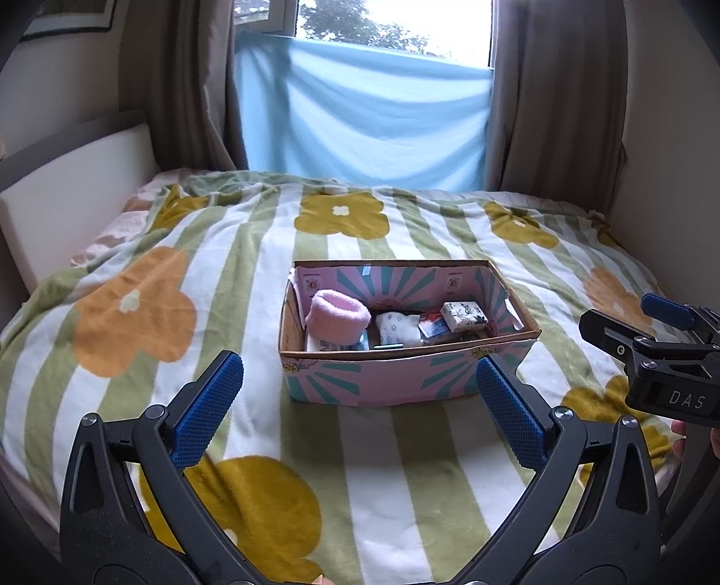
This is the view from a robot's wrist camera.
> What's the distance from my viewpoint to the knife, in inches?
Not in frame.
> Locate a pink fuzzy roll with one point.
(338,316)
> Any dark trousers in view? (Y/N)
N.
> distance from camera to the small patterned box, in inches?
15.3 in.
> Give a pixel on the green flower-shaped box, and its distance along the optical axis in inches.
Not visible.
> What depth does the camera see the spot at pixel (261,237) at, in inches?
21.9 in.
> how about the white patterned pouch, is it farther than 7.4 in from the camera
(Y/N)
Y.
